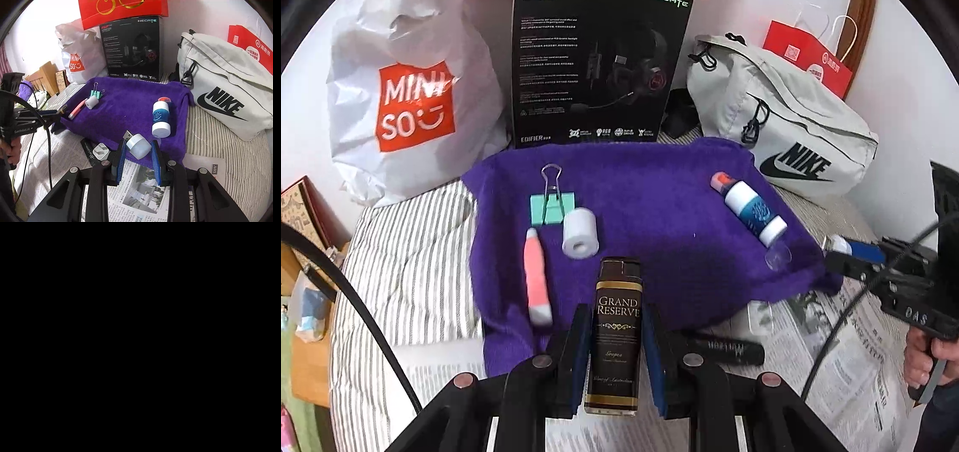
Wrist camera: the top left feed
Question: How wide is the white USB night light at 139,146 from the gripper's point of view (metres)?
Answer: Around 0.022 metres, I'd say.

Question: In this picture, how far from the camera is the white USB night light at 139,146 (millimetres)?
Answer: Approximately 109 millimetres.

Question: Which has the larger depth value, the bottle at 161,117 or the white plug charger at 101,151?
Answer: That's the bottle.

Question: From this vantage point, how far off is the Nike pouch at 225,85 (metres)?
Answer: It's about 0.164 metres away.

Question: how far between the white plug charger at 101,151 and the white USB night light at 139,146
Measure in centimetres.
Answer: Straight line: 9.6 centimetres.

